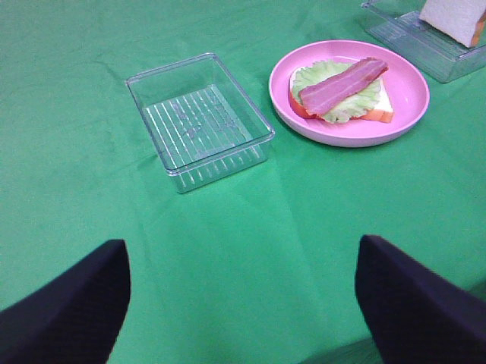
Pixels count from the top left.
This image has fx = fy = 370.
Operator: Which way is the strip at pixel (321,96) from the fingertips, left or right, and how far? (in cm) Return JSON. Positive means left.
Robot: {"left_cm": -11.2}
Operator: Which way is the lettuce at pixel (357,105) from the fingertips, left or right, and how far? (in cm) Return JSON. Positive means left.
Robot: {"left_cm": -15.7}
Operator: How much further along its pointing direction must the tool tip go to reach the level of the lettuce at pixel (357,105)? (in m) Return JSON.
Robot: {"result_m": 0.384}
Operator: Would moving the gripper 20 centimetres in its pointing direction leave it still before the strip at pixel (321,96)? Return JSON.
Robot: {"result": true}
